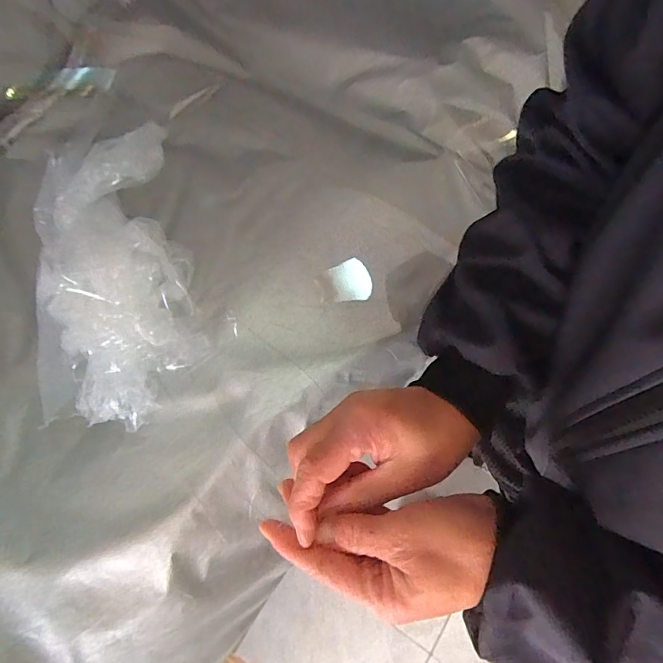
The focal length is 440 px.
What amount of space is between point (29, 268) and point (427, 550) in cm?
49.9

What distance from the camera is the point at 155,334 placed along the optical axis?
0.398 meters

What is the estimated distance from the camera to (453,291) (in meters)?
0.306

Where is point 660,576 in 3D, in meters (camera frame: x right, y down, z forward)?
(0.140, 0.104, 0.186)

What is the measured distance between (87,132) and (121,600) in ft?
1.788

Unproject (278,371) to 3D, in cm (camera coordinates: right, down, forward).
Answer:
(-5.1, 3.9, 42.5)

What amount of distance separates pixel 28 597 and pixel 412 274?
18.21 inches

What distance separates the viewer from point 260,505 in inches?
16.66

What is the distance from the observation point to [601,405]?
0.206 metres

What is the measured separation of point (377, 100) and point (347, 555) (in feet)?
1.735

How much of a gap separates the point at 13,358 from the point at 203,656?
0.366 m

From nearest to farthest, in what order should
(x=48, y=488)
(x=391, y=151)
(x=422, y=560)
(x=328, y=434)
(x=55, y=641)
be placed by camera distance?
1. (x=422, y=560)
2. (x=328, y=434)
3. (x=55, y=641)
4. (x=48, y=488)
5. (x=391, y=151)

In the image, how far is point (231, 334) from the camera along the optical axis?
438 millimetres

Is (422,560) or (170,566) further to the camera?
(170,566)

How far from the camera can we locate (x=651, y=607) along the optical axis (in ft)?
0.619

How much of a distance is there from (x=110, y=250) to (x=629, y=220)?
0.393 m

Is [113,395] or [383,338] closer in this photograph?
[113,395]

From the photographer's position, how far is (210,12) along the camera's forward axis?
68.6 cm

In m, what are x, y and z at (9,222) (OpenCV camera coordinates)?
(-0.376, -0.127, 0.512)

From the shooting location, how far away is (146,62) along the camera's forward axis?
614mm

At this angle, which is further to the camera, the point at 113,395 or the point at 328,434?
the point at 113,395

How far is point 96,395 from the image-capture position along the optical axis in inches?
15.18

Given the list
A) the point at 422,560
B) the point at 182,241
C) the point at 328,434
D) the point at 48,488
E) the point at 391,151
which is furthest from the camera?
the point at 391,151
